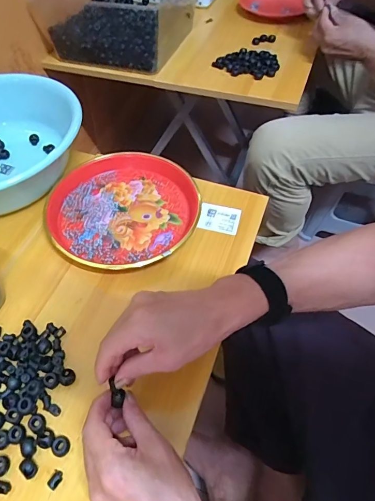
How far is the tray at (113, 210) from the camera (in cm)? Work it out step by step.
Edge pixels: (44, 210), (200, 210)
True span ≈ 23.0 cm
Span in pixels = 200 - 44 = 156 px
Focal length ≈ 380 px
Distance from the camera = focal length · true span / span in pixels = 380 · 23.0 / 156 = 56.0 cm
